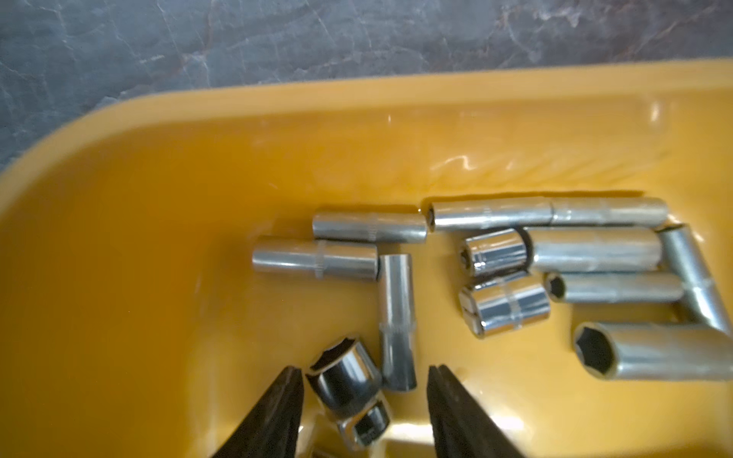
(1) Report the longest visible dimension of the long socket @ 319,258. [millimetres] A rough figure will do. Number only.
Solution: 48
